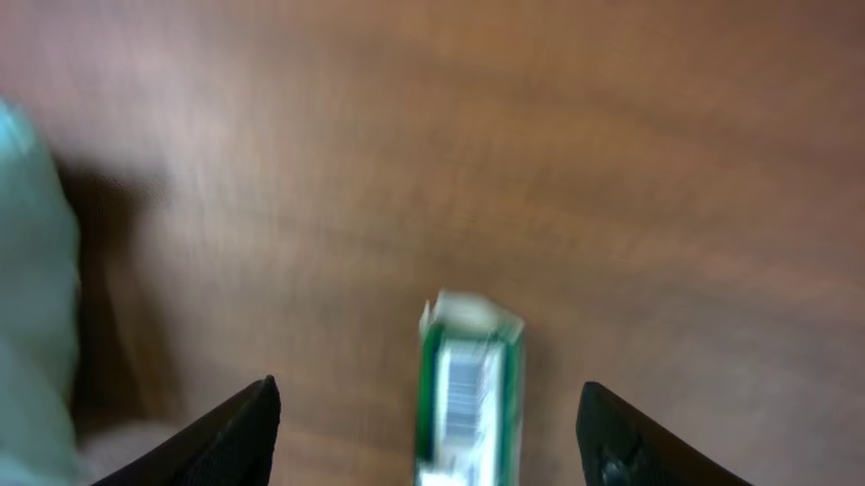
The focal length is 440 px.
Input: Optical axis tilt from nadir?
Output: ~5 deg
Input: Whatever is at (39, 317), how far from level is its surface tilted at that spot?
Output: ~70 deg
